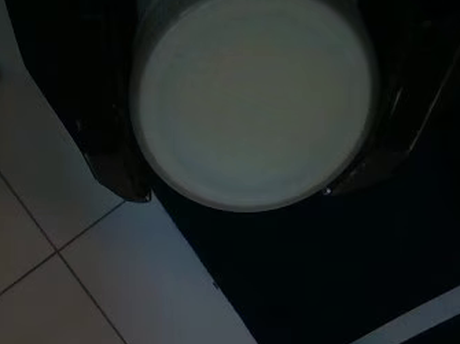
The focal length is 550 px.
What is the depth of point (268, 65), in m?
0.07
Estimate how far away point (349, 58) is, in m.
0.07
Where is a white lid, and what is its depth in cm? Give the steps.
Pixel: (254, 89)
Edges: (136, 98), (371, 98)
Size in the image = 371 - 136 = 235 px
Actual size ≈ 3.0 cm
Depth = focal length × actual size / size in the image = 550 × 3.0 / 235 = 7.0 cm
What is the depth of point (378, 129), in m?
0.08
